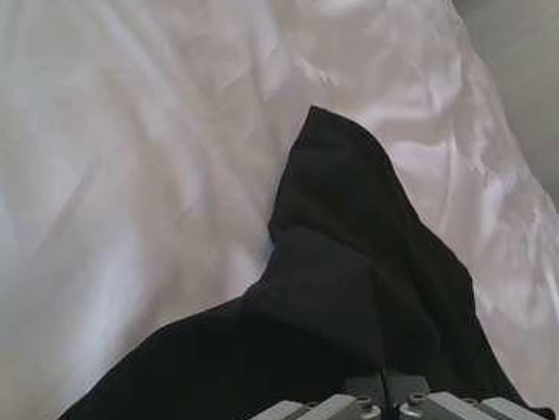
Guess how far the surface at x=312, y=160 is from the lens.
34.4 cm.
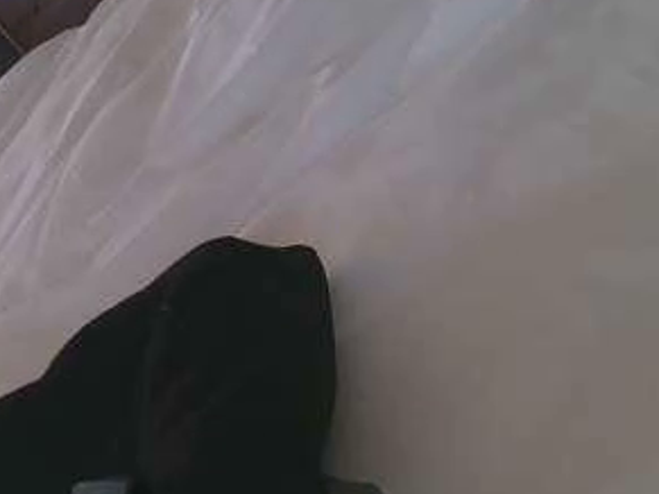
Guess how far the surface at x=420, y=336 is from the lens.
25.1 cm.
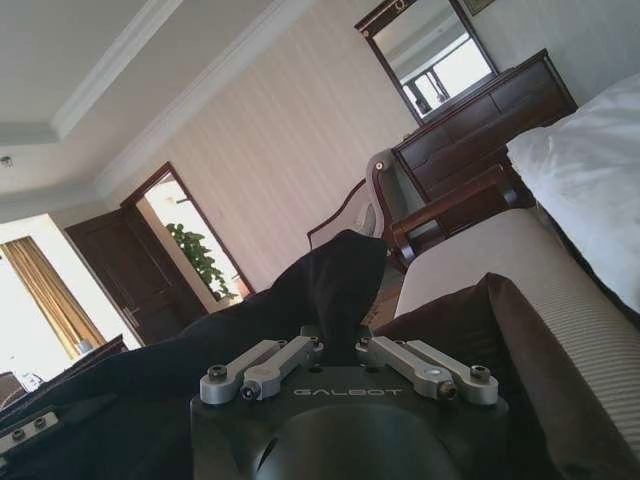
Guess how far the surface at x=62, y=215 is from the lens.
389.0 cm.
